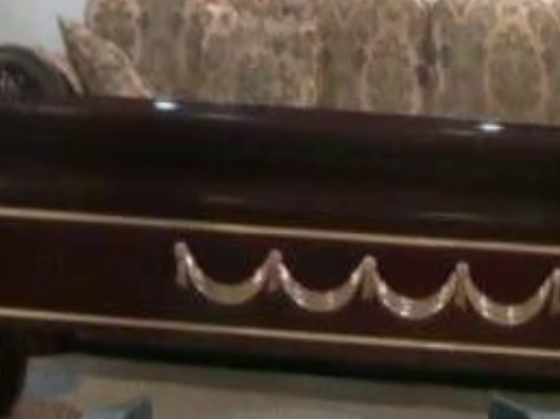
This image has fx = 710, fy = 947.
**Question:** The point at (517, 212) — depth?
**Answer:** around 0.81 meters

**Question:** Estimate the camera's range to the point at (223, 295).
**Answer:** around 0.84 meters

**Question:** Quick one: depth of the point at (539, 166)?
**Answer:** around 0.79 meters

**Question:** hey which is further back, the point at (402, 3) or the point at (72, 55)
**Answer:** the point at (402, 3)

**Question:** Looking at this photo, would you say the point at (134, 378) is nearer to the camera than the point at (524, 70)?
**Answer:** yes

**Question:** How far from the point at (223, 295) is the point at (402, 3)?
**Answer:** around 1.94 meters

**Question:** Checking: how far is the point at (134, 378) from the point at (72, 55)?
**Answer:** around 0.79 meters

